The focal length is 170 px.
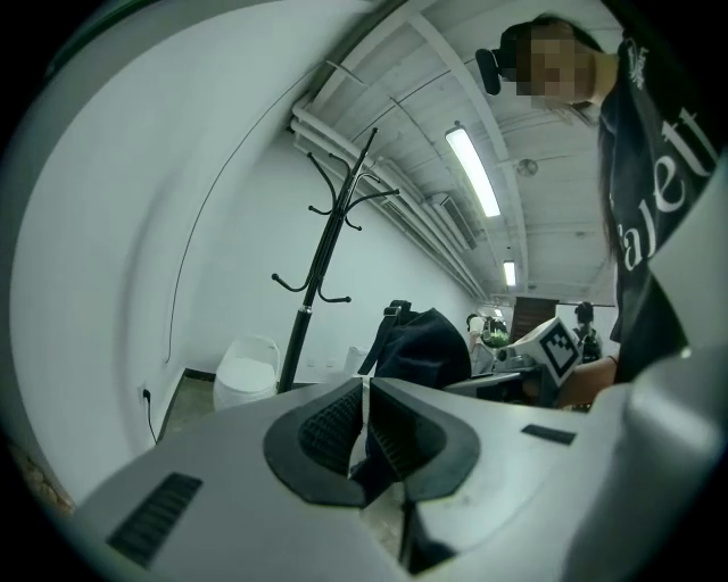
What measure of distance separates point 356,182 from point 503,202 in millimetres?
2471

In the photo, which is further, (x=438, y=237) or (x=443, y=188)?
(x=438, y=237)

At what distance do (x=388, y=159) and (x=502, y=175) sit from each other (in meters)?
1.442

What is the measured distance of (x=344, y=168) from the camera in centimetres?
192.9

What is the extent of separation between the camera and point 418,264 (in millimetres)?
3051

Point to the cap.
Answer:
(427, 348)

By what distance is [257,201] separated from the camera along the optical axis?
142.4cm

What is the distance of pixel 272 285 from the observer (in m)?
1.571

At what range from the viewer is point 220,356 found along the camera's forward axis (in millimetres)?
1258

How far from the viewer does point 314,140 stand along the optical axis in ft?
4.758

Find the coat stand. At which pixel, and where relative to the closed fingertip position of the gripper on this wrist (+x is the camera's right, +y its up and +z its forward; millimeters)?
(323,267), offset (-160, 142, 513)

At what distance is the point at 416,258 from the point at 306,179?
2.190 m

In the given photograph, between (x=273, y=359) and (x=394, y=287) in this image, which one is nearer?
(x=273, y=359)

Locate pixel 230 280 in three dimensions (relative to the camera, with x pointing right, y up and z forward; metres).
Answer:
(-1.217, 0.103, 1.324)

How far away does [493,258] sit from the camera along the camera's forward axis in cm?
323.1

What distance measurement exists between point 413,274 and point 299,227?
2.038m

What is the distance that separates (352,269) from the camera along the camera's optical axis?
2165 mm

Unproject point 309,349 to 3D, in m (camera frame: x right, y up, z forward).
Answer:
(-0.622, -0.662, 1.847)

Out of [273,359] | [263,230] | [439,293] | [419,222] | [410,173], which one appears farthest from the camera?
[439,293]
